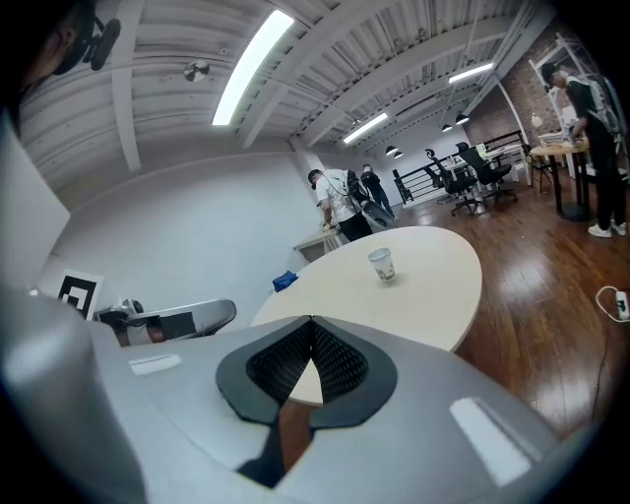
**Question:** Which sits in front relative to the camera, point (302,146) or point (253,182)?
**Answer:** point (253,182)

**Question:** Point (273,273) and point (293,209): which is further from the camera?
**Answer:** point (293,209)

**Question:** Is it point (435,200) or point (433,344) that's farther from the camera?
**Answer:** point (435,200)

**Question:** How far does the camera sit from point (244,268)? Report lengths in m. Leave out the unit.
**Answer:** 1.80

**Question:** In three-dimensional space, how far apart are point (435,200) and point (433,344)? Report lengths in m. Leave out the unit.
**Answer:** 4.24

